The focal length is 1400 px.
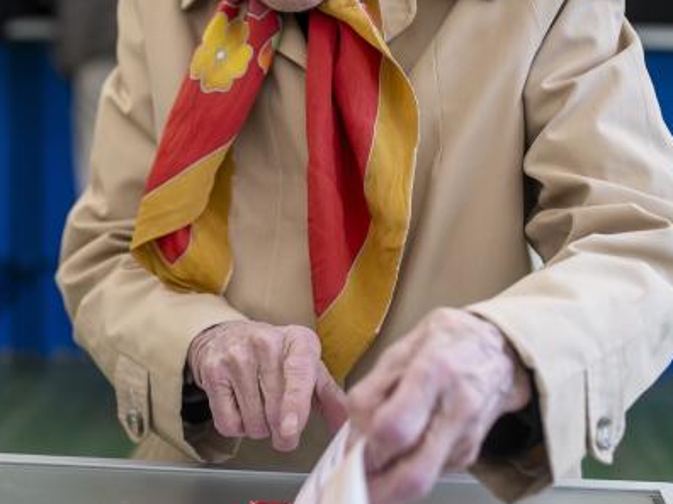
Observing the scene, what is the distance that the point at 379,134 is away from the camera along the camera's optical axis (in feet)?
3.89

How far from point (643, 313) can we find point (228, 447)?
1.25 feet

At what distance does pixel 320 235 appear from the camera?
47.3 inches

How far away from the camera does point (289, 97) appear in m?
1.26

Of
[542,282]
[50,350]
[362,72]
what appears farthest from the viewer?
[50,350]

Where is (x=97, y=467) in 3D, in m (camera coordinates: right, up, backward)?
(-0.20, -0.18, -1.15)

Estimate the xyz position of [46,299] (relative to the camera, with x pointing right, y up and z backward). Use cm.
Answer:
(-91, -15, -433)

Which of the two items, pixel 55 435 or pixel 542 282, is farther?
pixel 55 435

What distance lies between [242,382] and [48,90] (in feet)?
10.9

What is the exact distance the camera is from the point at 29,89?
13.8ft

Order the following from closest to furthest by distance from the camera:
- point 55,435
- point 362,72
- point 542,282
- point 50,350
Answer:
point 542,282 → point 362,72 → point 55,435 → point 50,350

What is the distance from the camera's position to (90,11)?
3.50m

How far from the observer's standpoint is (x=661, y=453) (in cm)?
363

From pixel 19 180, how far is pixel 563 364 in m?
3.49

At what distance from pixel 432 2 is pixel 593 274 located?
34 centimetres

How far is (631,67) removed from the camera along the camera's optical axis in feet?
3.96

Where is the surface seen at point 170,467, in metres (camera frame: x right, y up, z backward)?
(-0.14, -0.18, -1.14)

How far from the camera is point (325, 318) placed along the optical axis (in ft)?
3.98

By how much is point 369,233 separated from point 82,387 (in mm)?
2970

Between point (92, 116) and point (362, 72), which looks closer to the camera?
point (362, 72)

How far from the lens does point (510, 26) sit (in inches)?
47.9

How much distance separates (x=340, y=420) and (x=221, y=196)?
0.26 metres
